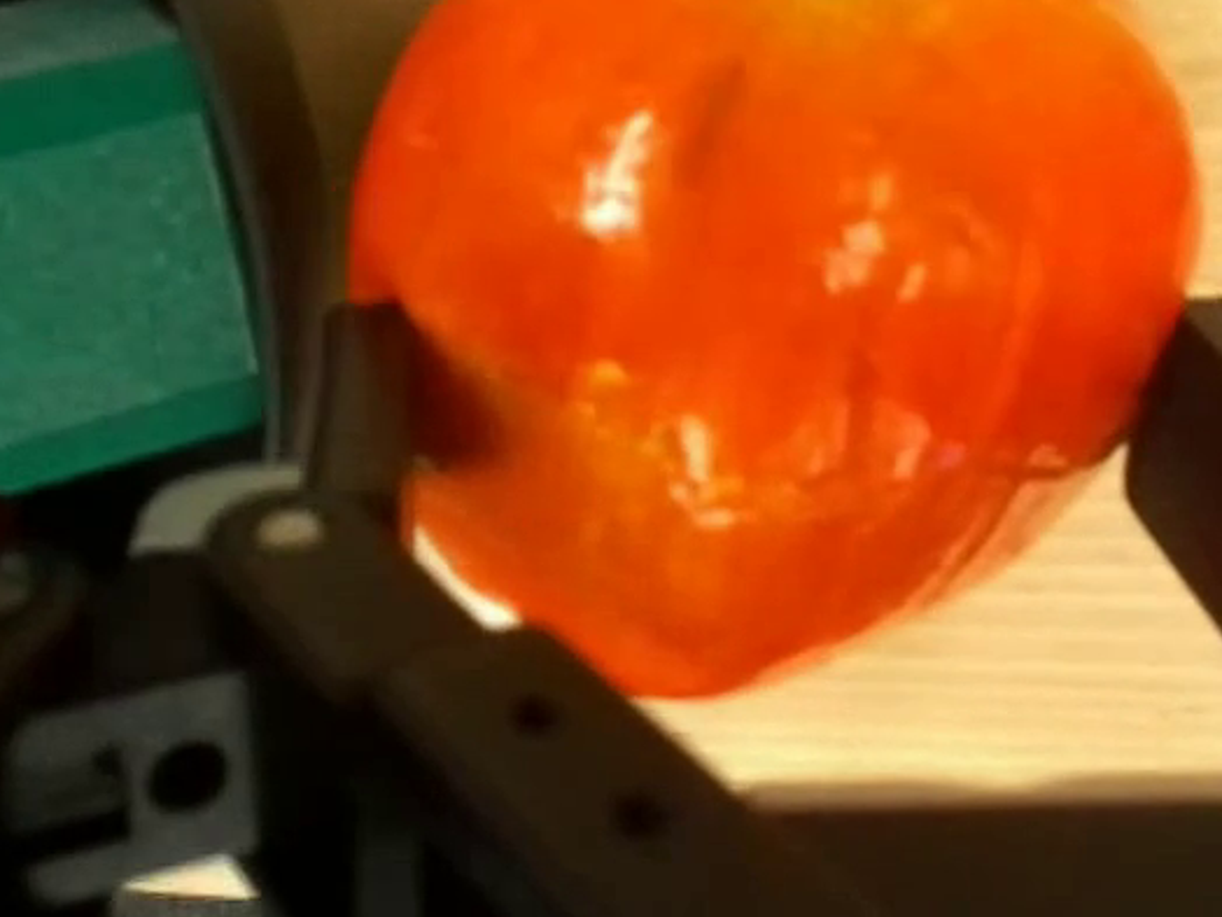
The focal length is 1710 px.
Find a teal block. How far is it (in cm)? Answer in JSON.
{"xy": [50, 131], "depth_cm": 18.0}
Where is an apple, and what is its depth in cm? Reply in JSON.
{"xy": [775, 236], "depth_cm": 14.4}
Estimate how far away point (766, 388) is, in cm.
14.5
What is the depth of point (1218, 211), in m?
0.232
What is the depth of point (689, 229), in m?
0.145
